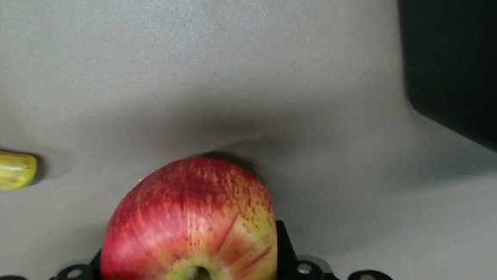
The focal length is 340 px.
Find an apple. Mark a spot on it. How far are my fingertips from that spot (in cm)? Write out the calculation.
Where the fingertips would meet: pixel (201, 237), depth ≈ 16.4 cm
Apple: pixel (190, 243), depth ≈ 10.8 cm
Forward = object depth − fingertip depth = 10.8 − 16.4 = -5.6 cm
Right of the fingertips ≈ 0.0 cm
Down from the fingertips ≈ -1.9 cm
Total distance = √(forward² + right² + down²) = √((-5.6)² + 0.0² + (-1.9)²) = 5.9 cm
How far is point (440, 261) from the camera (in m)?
0.177
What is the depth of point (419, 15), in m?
0.136
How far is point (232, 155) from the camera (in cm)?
16.5
